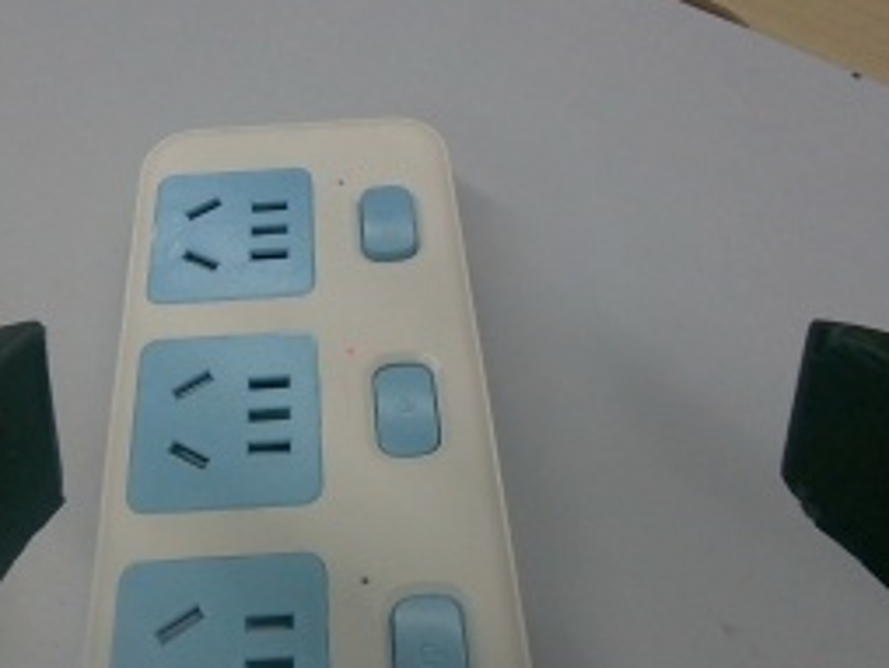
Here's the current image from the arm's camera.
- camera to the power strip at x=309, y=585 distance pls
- Its depth is about 0.123m.
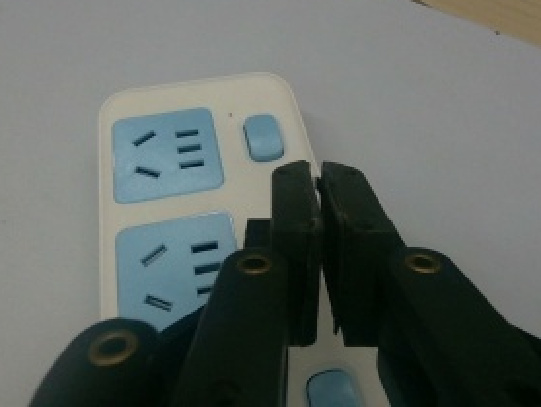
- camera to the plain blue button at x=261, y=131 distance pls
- Its depth is about 0.145m.
